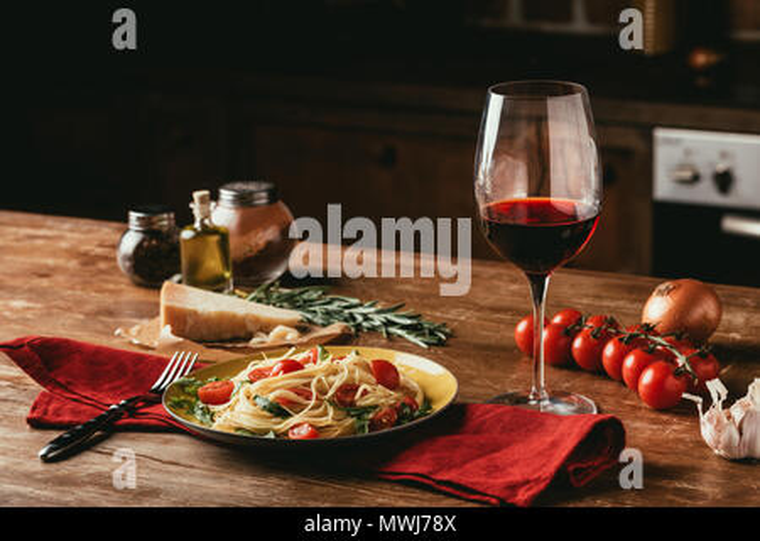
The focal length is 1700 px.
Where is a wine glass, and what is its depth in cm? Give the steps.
Location: (539, 200)
Edges: (536, 81), (546, 409)
Size in pixels = √((546 − 536)² + (409 − 81)²) = 328 px
True size ≈ 22.2 cm
Depth = focal length × true size ÷ size in pixels = 1700 × 22.2 ÷ 328 = 115.1 cm
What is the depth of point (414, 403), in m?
1.171
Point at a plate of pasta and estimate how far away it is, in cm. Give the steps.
Location: (309, 394)
Edges: (164, 404), (455, 387)
Size in pixels = √((455 − 164)² + (404 − 387)²) = 291 px
True size ≈ 20.1 cm
Depth = focal length × true size ÷ size in pixels = 1700 × 20.1 ÷ 291 = 117.4 cm
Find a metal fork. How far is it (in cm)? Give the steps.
Location: (117, 409)
Edges: (43, 460), (196, 355)
Size in pixels = √((196 − 43)² + (460 − 355)²) = 186 px
True size ≈ 12.8 cm
Depth = focal length × true size ÷ size in pixels = 1700 × 12.8 ÷ 186 = 117.0 cm
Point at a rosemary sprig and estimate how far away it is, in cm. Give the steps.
Location: (352, 313)
Edges: (238, 293), (450, 335)
Size in pixels = √((450 − 238)² + (335 − 293)²) = 216 px
True size ≈ 18.1 cm
Depth = focal length × true size ÷ size in pixels = 1700 × 18.1 ÷ 216 = 142.5 cm
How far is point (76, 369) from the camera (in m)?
1.285
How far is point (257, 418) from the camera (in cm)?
114.2
